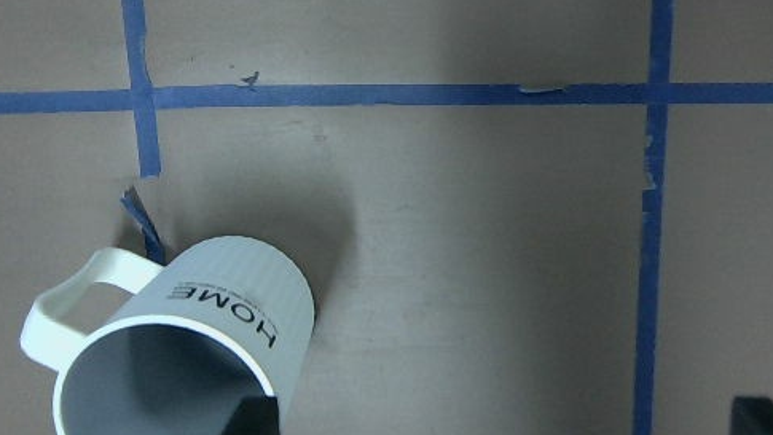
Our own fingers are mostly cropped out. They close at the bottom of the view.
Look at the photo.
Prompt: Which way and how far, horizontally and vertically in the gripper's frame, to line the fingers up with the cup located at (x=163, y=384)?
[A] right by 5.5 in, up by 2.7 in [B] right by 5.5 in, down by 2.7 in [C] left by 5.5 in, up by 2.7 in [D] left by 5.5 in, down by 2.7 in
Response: [D] left by 5.5 in, down by 2.7 in

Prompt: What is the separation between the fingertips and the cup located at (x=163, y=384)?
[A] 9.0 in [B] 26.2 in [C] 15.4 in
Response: [A] 9.0 in

